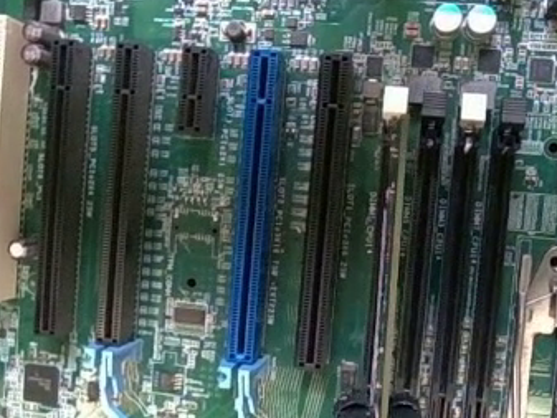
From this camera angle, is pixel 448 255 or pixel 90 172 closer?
pixel 448 255

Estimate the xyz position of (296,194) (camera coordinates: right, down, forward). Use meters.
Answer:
(0.006, -0.004, 0.196)

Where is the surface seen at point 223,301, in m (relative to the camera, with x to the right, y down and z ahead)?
(-0.016, 0.029, 0.201)

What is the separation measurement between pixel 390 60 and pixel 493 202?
0.051 metres

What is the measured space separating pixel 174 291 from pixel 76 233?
35 millimetres

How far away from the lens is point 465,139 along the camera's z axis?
176 millimetres

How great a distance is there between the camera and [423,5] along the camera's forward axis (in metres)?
0.189

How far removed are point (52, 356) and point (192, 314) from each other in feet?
0.163

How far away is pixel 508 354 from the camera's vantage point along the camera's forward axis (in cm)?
18.2

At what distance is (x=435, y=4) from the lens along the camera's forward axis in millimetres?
188

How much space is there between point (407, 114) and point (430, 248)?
0.039 m

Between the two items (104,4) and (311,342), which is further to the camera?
(104,4)

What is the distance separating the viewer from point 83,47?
0.665 feet

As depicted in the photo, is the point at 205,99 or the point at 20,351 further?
the point at 20,351

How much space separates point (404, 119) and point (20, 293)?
0.133 meters

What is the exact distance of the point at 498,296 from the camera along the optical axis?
0.595 ft

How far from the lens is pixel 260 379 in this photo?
197mm

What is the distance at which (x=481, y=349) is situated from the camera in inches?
7.16

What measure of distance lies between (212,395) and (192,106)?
0.290 ft

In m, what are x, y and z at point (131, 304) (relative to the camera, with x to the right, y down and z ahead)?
(-0.045, 0.030, 0.203)

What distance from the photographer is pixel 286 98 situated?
0.197m
